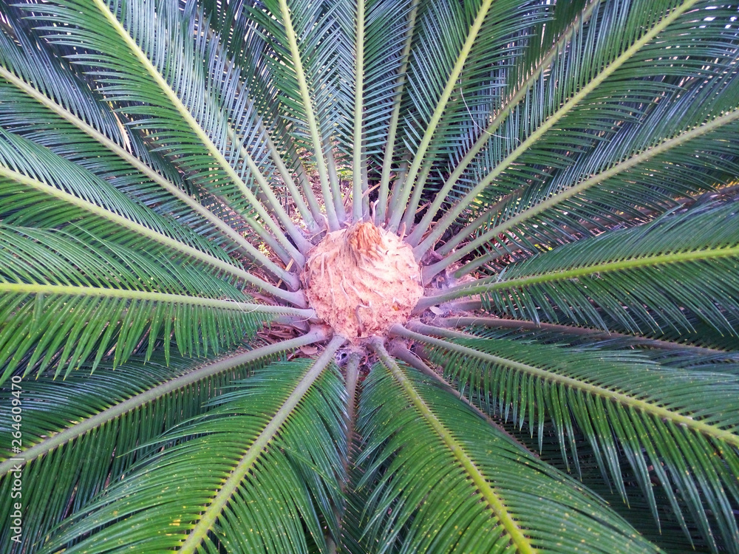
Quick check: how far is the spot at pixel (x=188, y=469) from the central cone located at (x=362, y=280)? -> Approximately 19.8 in.
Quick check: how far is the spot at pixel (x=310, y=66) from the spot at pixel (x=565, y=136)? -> Approximately 18.8 in.
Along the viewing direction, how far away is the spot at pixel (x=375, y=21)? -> Close to 40.5 in.
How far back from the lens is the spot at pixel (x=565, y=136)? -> It's roughly 39.3 in from the lens.
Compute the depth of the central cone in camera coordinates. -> Its depth is about 42.1 in.
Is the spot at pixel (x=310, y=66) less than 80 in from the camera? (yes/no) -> yes
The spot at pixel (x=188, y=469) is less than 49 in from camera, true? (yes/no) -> yes
